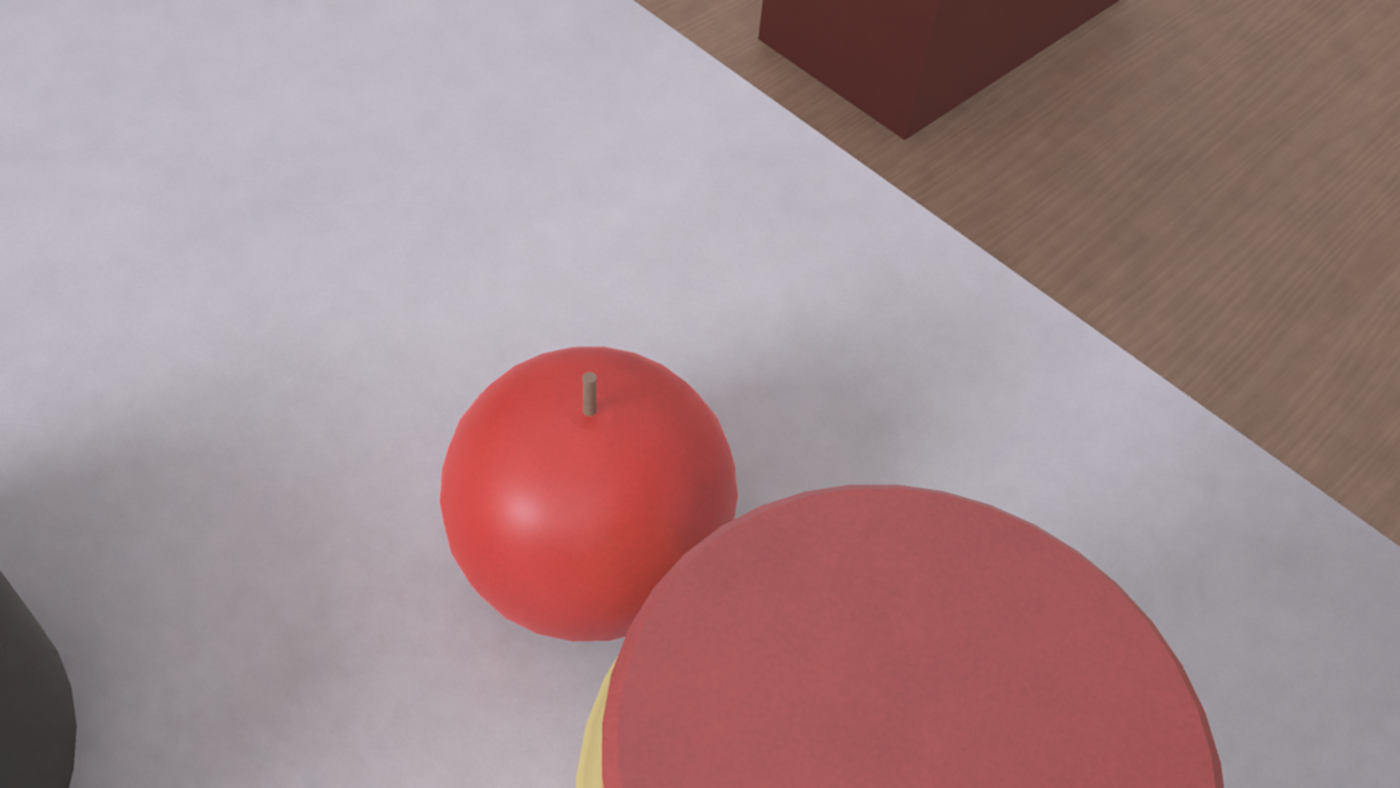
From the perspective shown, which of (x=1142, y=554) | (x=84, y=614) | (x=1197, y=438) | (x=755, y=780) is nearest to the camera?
(x=755, y=780)

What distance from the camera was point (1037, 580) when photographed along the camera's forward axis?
0.579 feet

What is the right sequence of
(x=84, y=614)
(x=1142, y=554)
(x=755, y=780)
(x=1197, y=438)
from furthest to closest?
1. (x=1197, y=438)
2. (x=1142, y=554)
3. (x=84, y=614)
4. (x=755, y=780)

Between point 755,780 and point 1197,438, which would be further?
point 1197,438

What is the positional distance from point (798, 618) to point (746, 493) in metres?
0.127

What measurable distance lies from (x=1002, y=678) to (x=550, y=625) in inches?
4.10

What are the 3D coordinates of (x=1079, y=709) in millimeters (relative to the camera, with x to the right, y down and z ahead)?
(49, 41, 165)

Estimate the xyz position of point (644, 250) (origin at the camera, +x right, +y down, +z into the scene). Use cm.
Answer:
(-1.5, -3.8, 34.3)

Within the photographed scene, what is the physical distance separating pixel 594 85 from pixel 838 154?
76mm

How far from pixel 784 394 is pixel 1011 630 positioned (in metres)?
0.150

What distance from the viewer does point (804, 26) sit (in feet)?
5.316

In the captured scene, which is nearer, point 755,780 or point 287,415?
point 755,780

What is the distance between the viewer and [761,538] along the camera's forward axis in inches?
7.00

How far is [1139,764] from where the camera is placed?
0.528 ft

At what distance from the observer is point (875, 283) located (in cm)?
34.1

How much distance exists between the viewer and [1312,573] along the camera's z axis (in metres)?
0.294

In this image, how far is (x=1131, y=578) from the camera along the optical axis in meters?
0.290

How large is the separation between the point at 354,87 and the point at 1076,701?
0.289 m

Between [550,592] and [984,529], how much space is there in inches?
3.56

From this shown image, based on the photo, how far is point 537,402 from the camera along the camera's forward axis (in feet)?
0.795

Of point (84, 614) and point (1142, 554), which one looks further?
point (1142, 554)

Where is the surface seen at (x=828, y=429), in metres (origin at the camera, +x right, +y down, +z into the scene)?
(0.031, 0.009, 0.311)

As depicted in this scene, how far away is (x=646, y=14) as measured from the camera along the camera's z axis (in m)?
0.407
